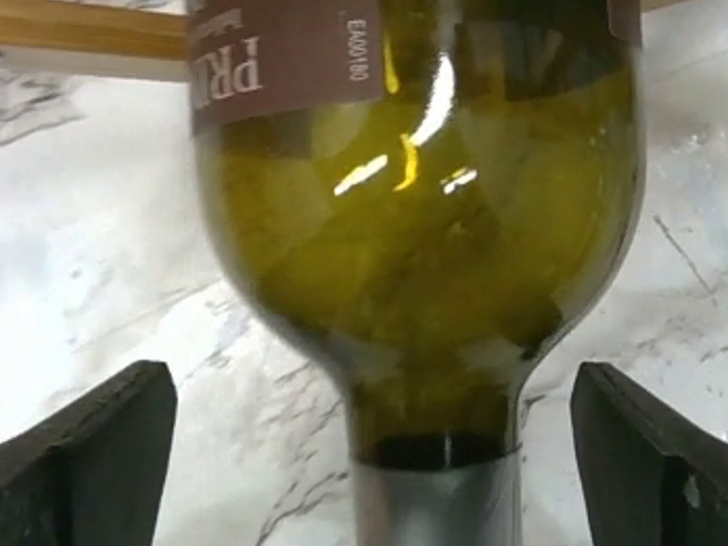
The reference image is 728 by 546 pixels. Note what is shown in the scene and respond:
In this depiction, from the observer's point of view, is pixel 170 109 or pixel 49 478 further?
pixel 170 109

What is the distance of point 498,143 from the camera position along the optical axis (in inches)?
4.27

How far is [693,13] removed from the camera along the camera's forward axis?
0.726 ft

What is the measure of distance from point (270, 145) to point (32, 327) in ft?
0.530

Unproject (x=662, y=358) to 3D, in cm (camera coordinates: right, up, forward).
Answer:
(7.5, -2.2, 22.4)

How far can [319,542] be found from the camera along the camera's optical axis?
0.239 m

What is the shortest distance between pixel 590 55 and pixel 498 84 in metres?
0.015

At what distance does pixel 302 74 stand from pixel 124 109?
0.149 meters

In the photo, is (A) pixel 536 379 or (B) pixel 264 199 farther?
(A) pixel 536 379

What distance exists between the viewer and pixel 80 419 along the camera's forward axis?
0.392 feet

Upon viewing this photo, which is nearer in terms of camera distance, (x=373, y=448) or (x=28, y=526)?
(x=28, y=526)

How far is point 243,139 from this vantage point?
11.5 centimetres

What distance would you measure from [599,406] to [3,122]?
0.623ft

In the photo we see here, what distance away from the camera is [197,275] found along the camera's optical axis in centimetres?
24.3

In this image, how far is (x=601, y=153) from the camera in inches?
4.54

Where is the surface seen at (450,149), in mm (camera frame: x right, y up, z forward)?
(10, 15, 108)

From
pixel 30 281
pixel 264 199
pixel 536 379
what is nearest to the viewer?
pixel 264 199

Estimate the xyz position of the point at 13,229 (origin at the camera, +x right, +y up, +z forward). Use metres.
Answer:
(-0.095, 0.012, 0.251)

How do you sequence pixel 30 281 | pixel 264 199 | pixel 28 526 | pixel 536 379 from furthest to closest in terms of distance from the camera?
pixel 30 281 > pixel 536 379 > pixel 264 199 > pixel 28 526

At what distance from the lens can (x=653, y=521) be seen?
0.330 feet

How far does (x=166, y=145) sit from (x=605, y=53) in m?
0.153

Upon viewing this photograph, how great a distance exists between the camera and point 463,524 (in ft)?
0.375
